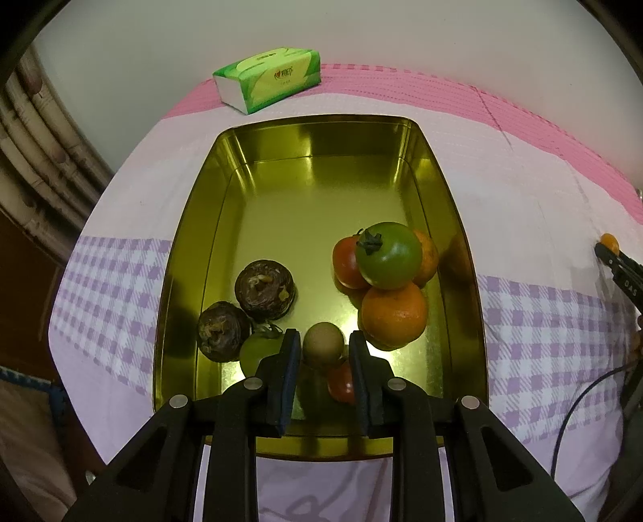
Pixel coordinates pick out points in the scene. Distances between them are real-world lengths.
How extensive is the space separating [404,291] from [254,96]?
296 millimetres

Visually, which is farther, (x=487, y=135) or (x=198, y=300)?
(x=487, y=135)

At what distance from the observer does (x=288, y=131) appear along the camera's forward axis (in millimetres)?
187

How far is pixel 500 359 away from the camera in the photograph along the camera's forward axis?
13.3 centimetres

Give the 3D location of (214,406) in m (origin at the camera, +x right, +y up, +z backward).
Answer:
(-0.037, -0.046, -0.070)

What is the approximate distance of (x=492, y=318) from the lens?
0.145 metres

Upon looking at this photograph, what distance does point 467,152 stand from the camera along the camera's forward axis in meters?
0.218

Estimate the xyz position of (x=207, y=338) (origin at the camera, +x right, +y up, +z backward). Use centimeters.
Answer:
(-6.8, -3.9, -13.2)

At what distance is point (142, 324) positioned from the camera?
0.163 metres

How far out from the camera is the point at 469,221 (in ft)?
0.591

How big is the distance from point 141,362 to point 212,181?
0.158 m

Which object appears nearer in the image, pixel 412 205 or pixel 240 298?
pixel 240 298

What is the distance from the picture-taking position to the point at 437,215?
154mm

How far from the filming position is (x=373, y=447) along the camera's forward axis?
0.310 ft

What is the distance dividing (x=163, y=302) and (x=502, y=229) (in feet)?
0.866

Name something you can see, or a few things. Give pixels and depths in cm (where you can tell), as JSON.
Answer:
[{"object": "gold tin", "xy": [193, 257], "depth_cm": 15.4}, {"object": "dimpled orange", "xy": [394, 315], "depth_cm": 12.5}, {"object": "green tissue pack", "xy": [268, 78], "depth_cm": 24.0}, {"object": "red tomato", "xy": [340, 386], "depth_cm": 12.1}, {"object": "pale green fruit", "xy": [257, 353]}, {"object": "glossy green tomato", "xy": [389, 255], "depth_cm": 11.3}]

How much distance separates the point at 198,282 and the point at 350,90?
318 millimetres
